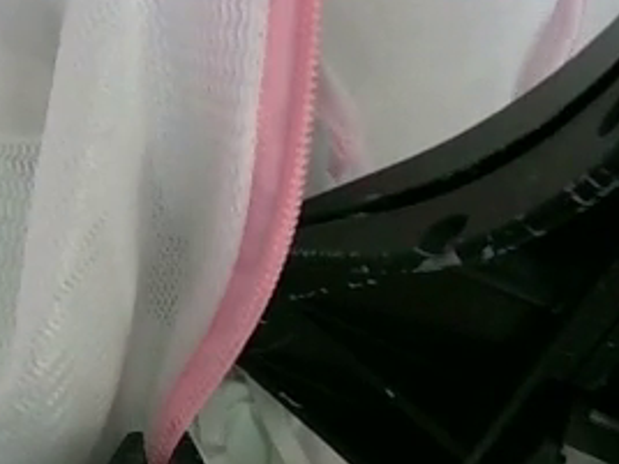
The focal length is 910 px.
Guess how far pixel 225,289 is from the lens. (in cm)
I'd say 13.2cm.
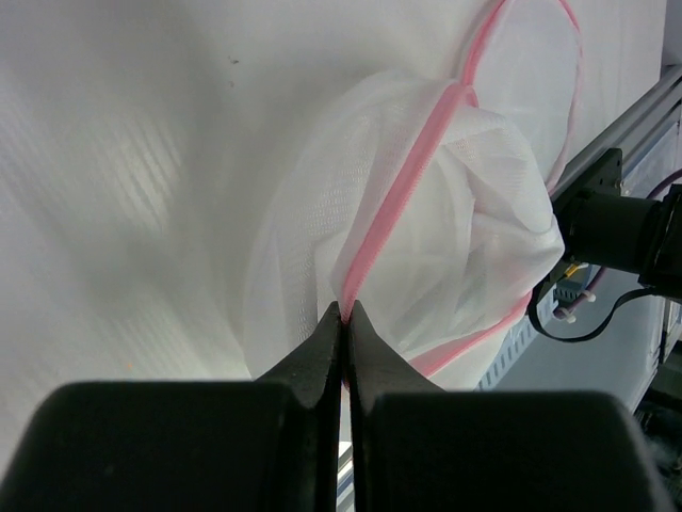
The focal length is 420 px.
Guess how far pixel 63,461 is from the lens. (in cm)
I'd say 3.0cm.
